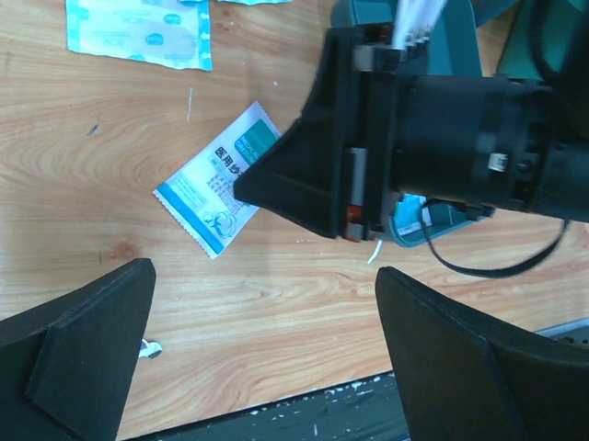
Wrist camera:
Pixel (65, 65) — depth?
Depth: 8.6 in.
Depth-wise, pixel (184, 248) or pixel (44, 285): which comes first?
Pixel (44, 285).
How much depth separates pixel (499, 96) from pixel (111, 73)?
I'd say 2.7 in.
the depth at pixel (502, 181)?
Maybe 6.5 in.
